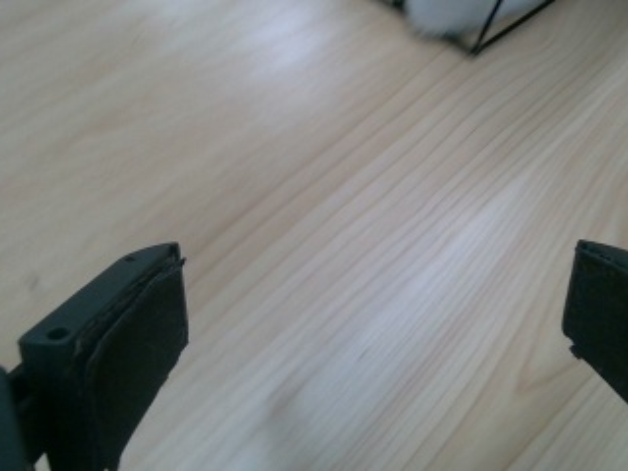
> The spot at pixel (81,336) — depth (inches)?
2.5 in
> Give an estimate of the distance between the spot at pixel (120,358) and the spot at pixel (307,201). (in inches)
5.2 in
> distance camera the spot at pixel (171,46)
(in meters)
0.262 m
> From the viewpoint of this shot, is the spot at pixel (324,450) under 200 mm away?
yep
